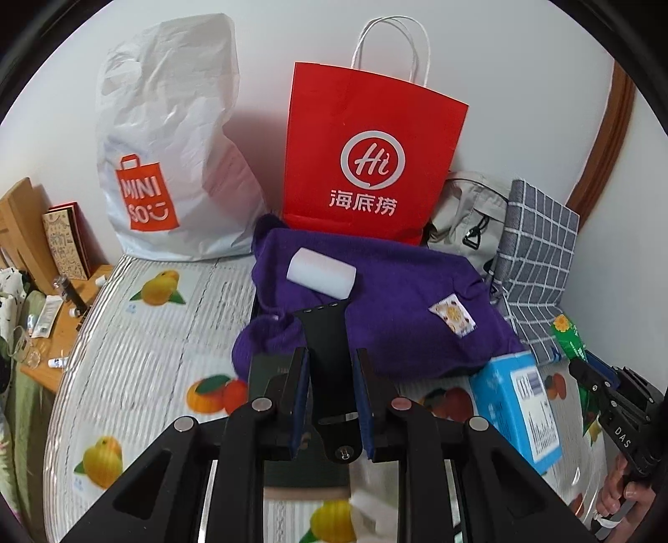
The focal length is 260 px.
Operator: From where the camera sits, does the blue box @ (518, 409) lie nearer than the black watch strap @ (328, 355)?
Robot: No
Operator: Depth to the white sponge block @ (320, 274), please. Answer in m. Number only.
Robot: 0.31
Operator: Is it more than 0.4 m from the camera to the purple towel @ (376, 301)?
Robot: No
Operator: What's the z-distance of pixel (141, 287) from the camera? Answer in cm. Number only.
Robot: 29
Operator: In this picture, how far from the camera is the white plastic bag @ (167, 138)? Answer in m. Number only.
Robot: 0.18
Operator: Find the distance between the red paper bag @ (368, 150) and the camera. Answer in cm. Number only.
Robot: 29
